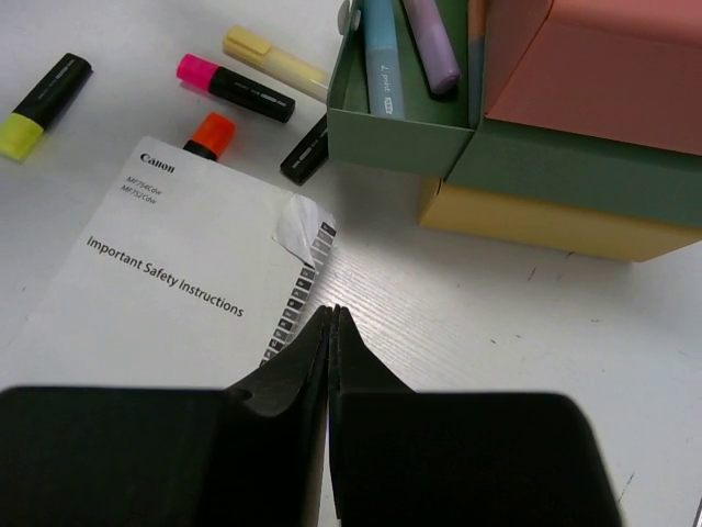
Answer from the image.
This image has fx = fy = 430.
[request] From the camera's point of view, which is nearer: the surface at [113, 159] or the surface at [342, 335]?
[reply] surface at [342, 335]
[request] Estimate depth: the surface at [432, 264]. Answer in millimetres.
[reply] 356
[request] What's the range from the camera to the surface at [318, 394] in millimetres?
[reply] 77
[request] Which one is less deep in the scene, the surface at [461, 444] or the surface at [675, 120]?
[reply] surface at [461, 444]
